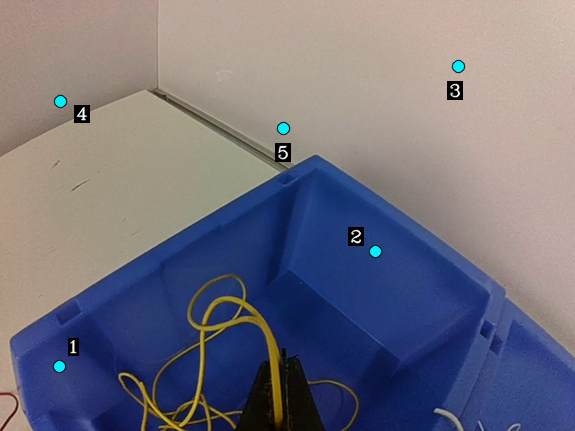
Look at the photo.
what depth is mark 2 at About 19.1 cm.
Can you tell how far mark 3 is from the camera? About 22.2 cm.
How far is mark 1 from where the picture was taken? About 10.4 cm.
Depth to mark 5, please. About 38.6 cm.
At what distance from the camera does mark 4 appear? About 35.7 cm.
